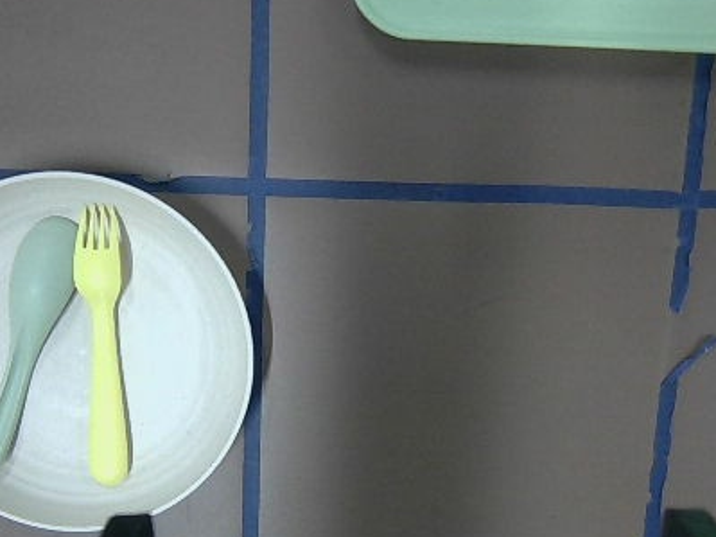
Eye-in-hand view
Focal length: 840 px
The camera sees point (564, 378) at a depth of 480 millimeters.
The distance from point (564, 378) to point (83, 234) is 280 millimeters.
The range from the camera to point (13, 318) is 461 millimeters.
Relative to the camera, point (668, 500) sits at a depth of 491 millimeters.
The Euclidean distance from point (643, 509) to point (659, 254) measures 151 millimeters.
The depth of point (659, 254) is 472 millimeters.
